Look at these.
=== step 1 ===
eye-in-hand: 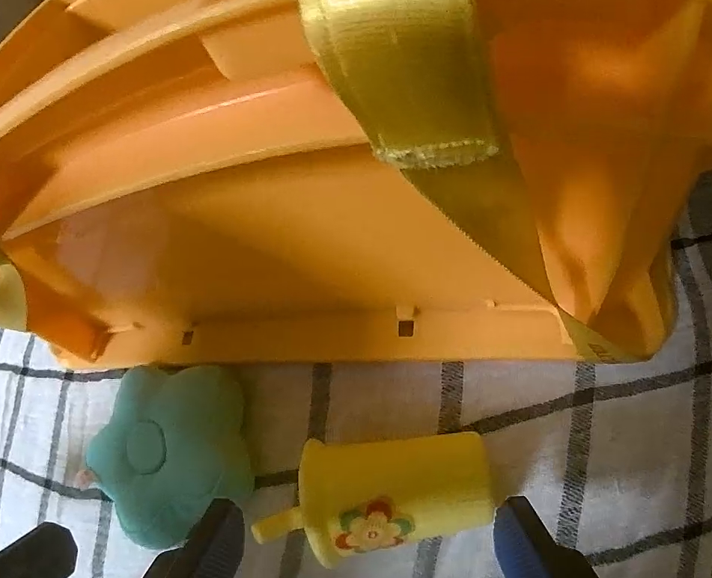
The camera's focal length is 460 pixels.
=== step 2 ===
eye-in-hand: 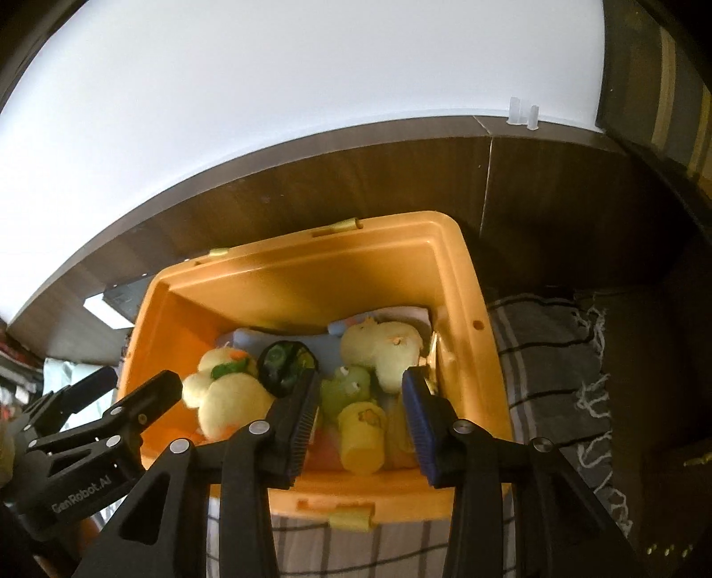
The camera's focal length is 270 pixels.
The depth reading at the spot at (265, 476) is 6.1cm.
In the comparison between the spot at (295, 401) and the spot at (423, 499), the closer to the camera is the spot at (295, 401).
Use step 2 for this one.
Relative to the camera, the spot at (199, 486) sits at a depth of 5.6cm.
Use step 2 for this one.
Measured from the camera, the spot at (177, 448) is 6.0cm away.
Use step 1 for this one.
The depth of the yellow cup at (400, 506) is 11.0cm.
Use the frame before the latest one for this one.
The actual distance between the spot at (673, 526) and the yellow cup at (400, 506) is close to 8.8cm.
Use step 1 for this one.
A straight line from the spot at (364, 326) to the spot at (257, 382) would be 4.2cm long.
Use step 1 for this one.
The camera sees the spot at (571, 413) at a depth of 12.6cm.
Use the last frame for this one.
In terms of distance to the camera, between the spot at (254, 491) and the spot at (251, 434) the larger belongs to the spot at (251, 434).
